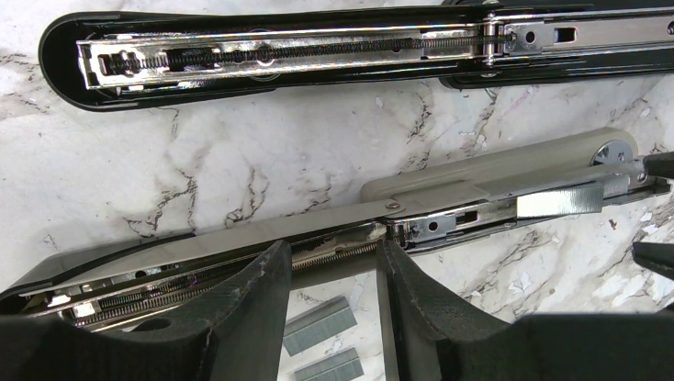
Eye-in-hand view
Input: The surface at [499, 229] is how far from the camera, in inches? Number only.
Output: 6.6
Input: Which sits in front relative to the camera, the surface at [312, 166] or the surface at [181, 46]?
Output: surface at [181, 46]
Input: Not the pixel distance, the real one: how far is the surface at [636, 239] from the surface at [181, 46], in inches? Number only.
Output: 10.6
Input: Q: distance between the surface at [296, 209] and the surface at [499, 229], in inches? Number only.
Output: 3.5
